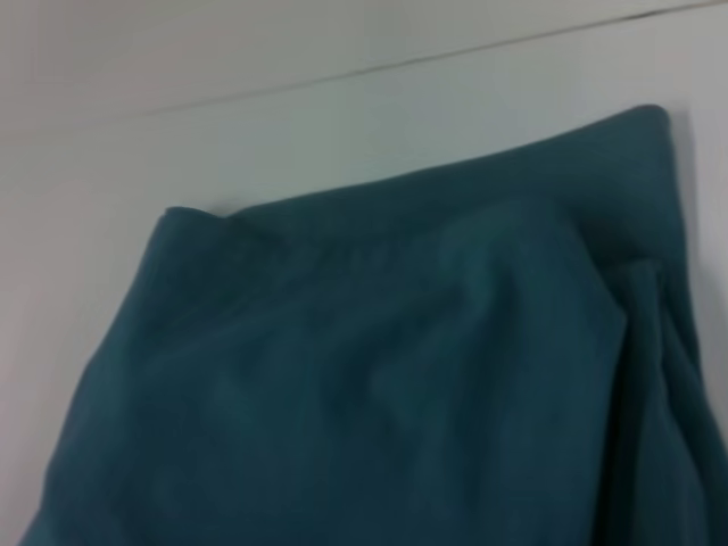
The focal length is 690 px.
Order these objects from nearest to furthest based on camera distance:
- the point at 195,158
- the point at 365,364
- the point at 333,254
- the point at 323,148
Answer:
1. the point at 365,364
2. the point at 333,254
3. the point at 323,148
4. the point at 195,158

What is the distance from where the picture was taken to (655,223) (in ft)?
0.85

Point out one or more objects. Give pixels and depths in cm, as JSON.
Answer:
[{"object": "shirt", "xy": [374, 374], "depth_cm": 24.8}]

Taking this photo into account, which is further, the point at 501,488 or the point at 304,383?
the point at 304,383

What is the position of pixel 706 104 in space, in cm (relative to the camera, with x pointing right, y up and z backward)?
(13.0, 6.7, -26.9)

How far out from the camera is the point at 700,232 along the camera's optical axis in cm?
25.1

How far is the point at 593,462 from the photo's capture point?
0.674 feet

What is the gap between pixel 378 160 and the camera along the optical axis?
34.6 centimetres

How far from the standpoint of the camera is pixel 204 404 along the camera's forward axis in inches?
10.48

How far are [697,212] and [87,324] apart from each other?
0.33 meters

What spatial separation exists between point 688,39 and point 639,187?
70mm

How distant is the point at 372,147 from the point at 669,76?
0.14m

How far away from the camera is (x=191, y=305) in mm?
317

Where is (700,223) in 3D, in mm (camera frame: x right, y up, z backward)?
(120, 19, -253)

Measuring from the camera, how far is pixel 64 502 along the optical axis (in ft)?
0.84

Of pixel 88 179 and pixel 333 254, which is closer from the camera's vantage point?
pixel 333 254

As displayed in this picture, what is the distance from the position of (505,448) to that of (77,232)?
0.34 m

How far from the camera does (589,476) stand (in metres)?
0.20
